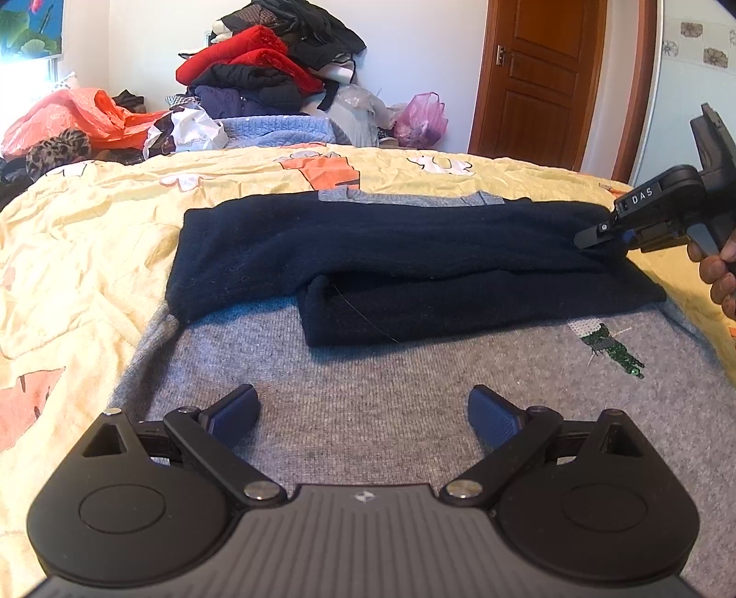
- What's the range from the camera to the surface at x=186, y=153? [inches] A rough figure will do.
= 19
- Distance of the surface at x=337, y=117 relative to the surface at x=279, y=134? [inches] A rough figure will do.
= 42
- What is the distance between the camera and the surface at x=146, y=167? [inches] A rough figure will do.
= 16
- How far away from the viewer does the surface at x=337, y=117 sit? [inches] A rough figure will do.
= 58
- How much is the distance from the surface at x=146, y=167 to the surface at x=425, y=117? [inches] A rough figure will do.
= 65
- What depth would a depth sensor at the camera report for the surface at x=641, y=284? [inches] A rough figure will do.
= 9
